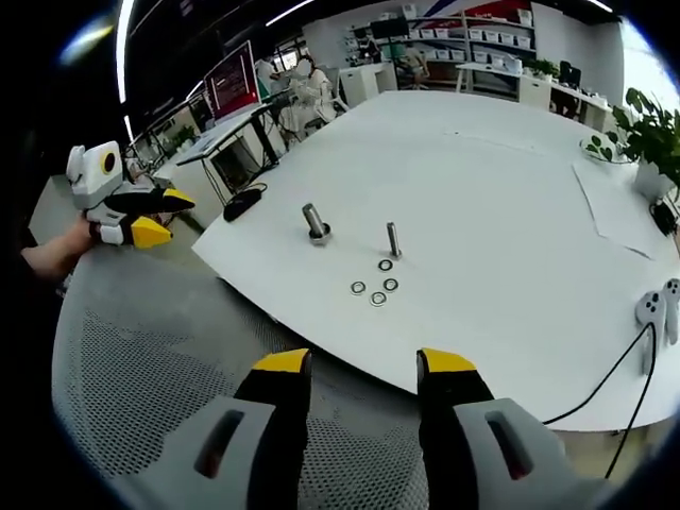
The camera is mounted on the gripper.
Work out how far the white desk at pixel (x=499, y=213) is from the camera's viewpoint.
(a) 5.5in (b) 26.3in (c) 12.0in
(c)

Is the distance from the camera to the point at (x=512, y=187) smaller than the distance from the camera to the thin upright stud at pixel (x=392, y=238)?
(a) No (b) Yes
(a)

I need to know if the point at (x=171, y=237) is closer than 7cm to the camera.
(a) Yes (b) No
(b)

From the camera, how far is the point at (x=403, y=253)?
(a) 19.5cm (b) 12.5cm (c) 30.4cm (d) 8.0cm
(c)

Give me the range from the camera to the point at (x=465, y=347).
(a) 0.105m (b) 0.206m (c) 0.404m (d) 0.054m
(b)

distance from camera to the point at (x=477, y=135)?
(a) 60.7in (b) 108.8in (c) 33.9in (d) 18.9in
(d)

